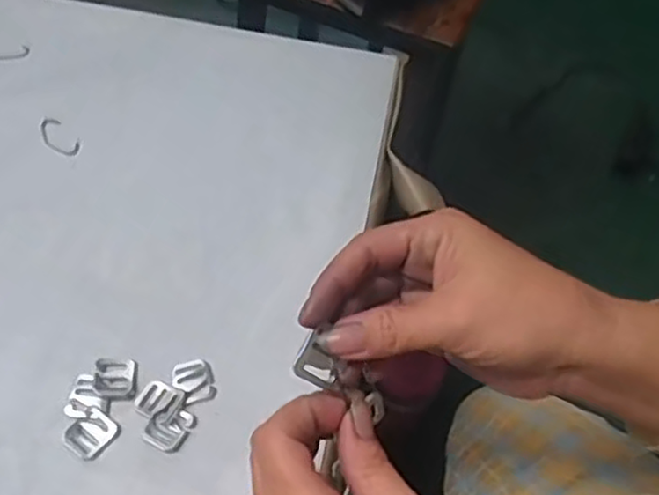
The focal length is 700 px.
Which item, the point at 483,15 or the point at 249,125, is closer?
the point at 249,125

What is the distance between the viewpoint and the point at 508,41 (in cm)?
174.4

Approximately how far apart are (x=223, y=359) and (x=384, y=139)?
202mm

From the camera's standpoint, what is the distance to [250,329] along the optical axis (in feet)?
1.43

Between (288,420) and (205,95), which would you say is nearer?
(288,420)

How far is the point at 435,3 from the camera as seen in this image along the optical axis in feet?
2.62

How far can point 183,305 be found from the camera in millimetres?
441

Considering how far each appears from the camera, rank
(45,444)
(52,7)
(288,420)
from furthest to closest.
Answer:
(52,7), (45,444), (288,420)

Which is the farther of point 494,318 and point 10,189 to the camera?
point 10,189

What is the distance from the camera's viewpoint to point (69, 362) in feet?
1.37

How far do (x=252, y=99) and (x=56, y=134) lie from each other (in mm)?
143

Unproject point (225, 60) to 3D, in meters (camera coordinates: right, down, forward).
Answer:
(-0.079, -0.143, 0.532)

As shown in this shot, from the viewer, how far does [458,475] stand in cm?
58.7

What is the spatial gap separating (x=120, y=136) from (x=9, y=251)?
112 millimetres

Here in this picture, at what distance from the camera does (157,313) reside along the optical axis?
0.44m

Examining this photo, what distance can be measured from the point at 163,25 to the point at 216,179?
15.5 cm

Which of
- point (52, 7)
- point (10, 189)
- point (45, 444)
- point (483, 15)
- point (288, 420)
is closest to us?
point (288, 420)

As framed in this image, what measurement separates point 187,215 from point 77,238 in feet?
0.24

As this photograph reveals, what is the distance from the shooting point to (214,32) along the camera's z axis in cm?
54.9

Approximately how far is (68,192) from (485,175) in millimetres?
1216

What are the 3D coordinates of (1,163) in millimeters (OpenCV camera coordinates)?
(-229, -59, 485)

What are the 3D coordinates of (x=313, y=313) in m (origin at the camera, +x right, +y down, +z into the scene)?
(-0.007, 0.028, 0.291)

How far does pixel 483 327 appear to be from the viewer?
27.5cm
